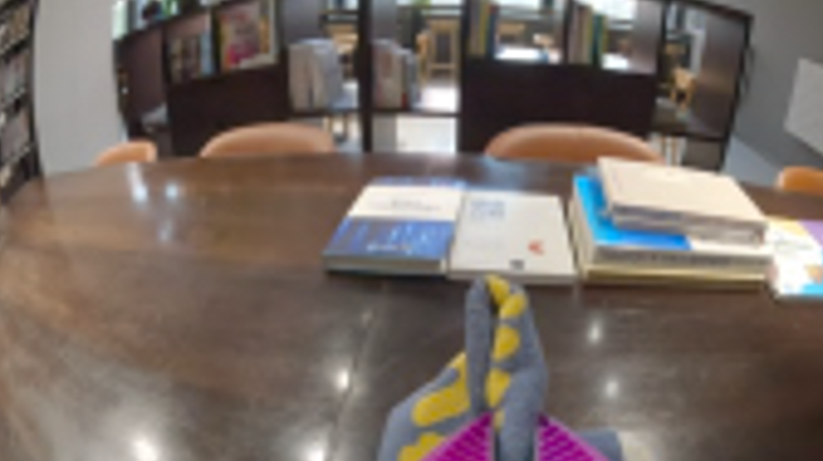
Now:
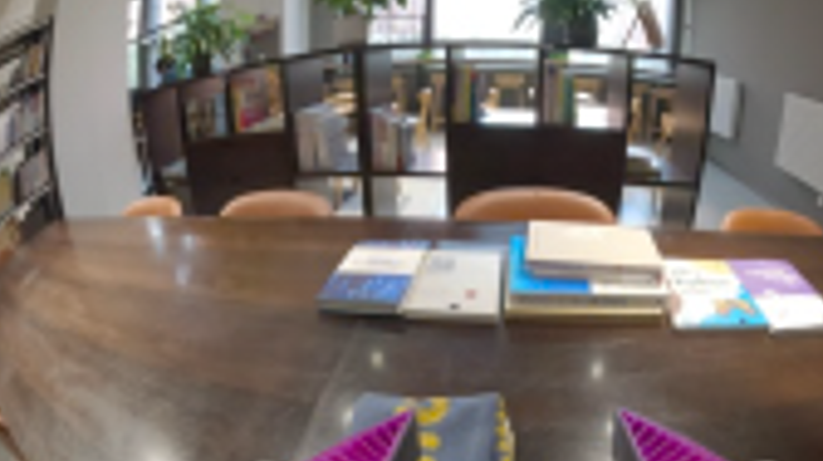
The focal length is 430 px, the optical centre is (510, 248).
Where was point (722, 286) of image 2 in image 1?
[806, 251]
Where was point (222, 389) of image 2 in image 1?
[193, 392]
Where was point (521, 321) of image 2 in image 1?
[599, 284]
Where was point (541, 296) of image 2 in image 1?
[631, 252]
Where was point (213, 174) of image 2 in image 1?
[195, 116]
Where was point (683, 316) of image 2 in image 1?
[783, 282]
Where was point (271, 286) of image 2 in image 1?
[259, 238]
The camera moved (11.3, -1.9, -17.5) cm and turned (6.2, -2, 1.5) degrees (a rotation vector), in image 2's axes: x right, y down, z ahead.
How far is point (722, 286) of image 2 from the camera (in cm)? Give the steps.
Same point in image 1: (806, 251)
Lens distortion: too large to triangulate
Depth by eye ≈ 74.7 cm
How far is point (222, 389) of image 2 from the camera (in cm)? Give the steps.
Same point in image 1: (193, 392)
Lens distortion: too large to triangulate
Depth by eye ≈ 47.7 cm
